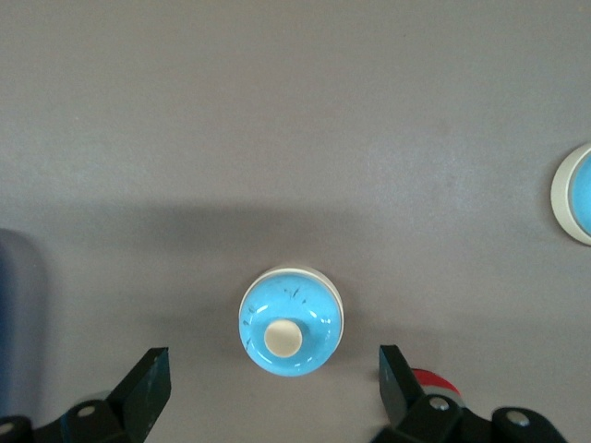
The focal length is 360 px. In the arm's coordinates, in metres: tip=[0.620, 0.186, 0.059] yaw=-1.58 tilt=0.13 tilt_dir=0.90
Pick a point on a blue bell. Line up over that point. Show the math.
Blue bell: at (291, 321)
Spot straight below the gripper: (280, 336)
Error right in the image ~ 0.005 m
Error up in the image ~ 0.008 m
Image right, in the arm's axes = (cos(yaw), sin(yaw)) = (cos(-1.58), sin(-1.58)) = (-0.009, -1.000)
Image up, in the arm's axes = (-sin(yaw), cos(yaw)) = (1.000, -0.009)
Move = error right * image right + error up * image up = 0.005 * (-0.009, -1.000) + 0.008 * (1.000, -0.009) = (0.008, -0.005) m
Goal = tip + move = (0.620, 0.186) + (0.008, -0.005) = (0.628, 0.181) m
Distance to move = sqrt(0.008**2 + (-0.005)**2) = 0.009 m
Lined up before moving (within 0.02 m)? 0.009 < 0.02, so yes
